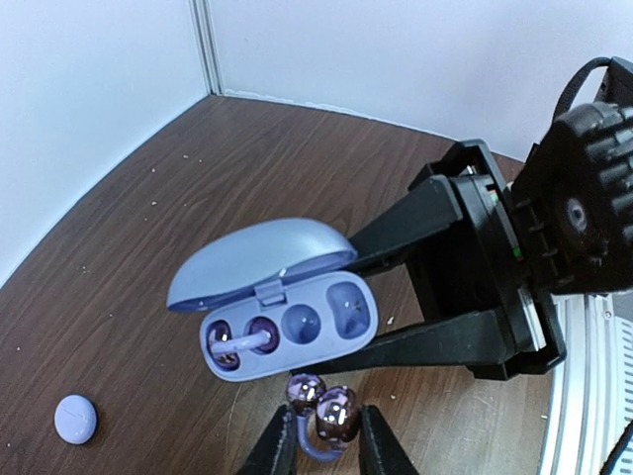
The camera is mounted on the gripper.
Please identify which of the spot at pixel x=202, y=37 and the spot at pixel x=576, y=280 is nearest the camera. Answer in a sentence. The spot at pixel x=576, y=280 is in front.
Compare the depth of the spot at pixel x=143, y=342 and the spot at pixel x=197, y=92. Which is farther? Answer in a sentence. The spot at pixel x=197, y=92 is further away.
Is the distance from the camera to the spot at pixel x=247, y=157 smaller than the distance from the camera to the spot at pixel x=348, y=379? No.
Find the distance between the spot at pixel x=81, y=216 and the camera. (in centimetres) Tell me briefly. Depth: 42.5cm.
